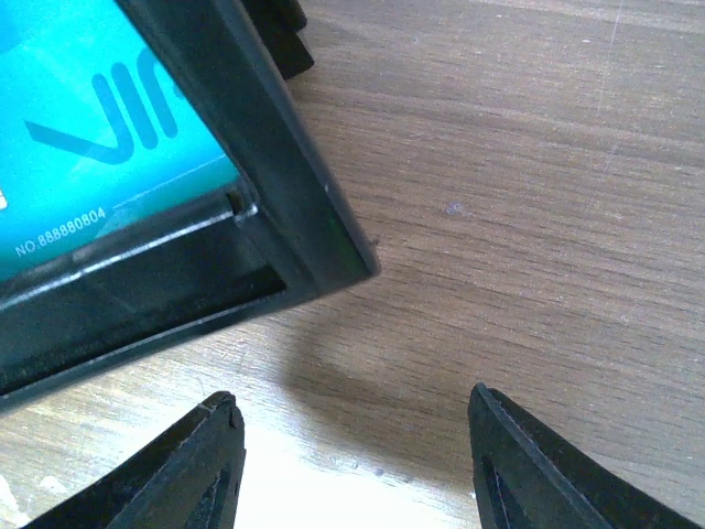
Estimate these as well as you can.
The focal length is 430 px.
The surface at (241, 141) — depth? 5.9 cm.
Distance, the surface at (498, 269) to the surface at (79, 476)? 12.9 cm.
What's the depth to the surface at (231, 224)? 6.8 cm.
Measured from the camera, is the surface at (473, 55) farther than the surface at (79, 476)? Nope.
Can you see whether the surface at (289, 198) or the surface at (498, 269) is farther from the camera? The surface at (498, 269).
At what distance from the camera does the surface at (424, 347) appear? 10.3 cm.
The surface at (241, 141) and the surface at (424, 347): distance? 6.5 cm.
